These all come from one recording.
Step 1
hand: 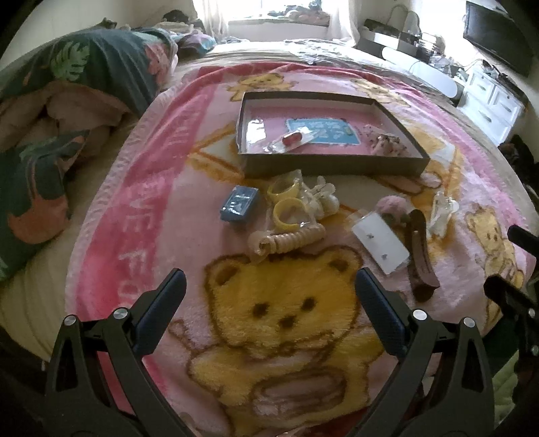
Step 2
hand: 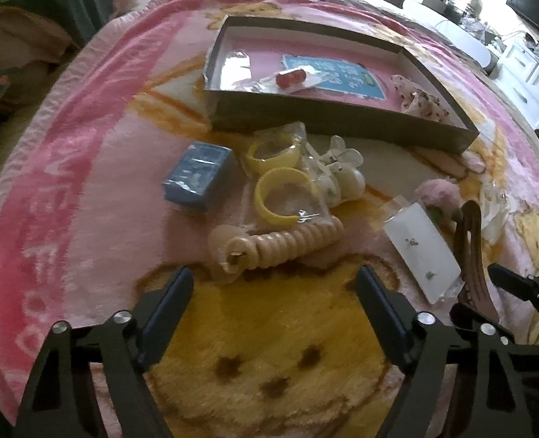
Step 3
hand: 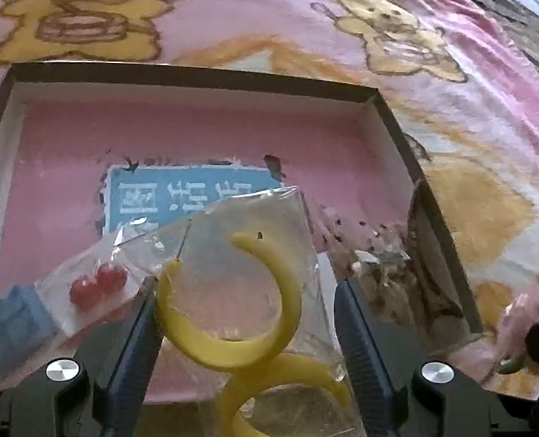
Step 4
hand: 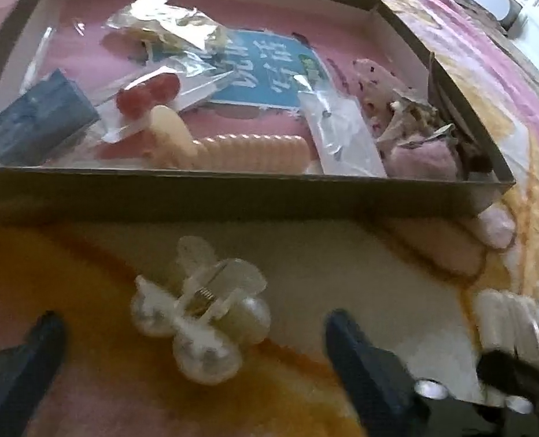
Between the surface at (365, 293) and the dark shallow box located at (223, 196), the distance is 8cm.
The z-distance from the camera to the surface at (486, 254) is 21cm.
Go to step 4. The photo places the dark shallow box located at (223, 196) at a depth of 13cm.
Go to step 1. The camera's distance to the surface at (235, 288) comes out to 18cm.
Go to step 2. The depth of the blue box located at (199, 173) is 13cm.
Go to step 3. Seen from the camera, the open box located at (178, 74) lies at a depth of 30cm.
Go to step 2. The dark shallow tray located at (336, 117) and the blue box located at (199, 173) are 12cm apart.
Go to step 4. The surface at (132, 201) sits 12cm from the camera.
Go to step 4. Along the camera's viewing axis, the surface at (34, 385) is 7cm out.
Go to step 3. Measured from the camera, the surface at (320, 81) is 34cm away.
